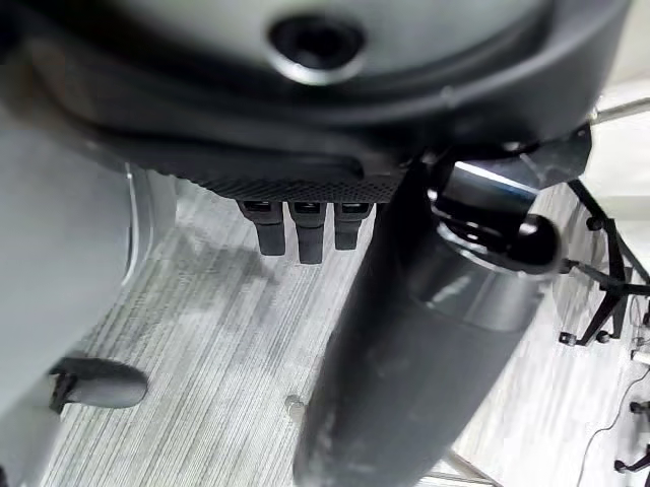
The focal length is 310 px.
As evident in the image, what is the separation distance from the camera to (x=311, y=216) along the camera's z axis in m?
0.14

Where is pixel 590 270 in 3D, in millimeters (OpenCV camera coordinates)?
(841, 50, 1035)

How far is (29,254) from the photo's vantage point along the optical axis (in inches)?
4.52

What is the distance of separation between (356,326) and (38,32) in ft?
0.24

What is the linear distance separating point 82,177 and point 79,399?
0.54 meters

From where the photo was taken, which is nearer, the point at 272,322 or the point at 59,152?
the point at 59,152

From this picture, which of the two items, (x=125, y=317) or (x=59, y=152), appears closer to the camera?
(x=59, y=152)

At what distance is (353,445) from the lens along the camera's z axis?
0.222ft

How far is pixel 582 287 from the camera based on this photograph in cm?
115.4

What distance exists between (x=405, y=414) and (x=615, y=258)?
138.6 centimetres

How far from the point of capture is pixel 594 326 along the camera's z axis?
1056 mm

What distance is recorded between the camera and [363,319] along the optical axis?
6.3 cm

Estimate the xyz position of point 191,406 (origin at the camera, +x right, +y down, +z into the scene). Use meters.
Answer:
(-0.288, 0.295, 0.606)

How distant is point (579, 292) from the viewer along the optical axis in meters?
1.15

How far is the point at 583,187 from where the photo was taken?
113.8cm

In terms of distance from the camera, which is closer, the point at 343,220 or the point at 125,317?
the point at 343,220

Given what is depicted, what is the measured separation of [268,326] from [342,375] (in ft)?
2.12

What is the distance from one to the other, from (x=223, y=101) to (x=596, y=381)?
64.09 inches

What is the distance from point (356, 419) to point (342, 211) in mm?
77

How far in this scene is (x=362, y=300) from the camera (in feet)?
0.21

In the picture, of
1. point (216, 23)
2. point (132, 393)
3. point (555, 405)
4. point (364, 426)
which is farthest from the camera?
point (555, 405)

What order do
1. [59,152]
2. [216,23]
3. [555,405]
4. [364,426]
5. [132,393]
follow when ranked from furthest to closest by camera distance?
[555,405]
[132,393]
[59,152]
[364,426]
[216,23]

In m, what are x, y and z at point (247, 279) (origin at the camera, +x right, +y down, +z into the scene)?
(-0.194, 0.051, 0.653)
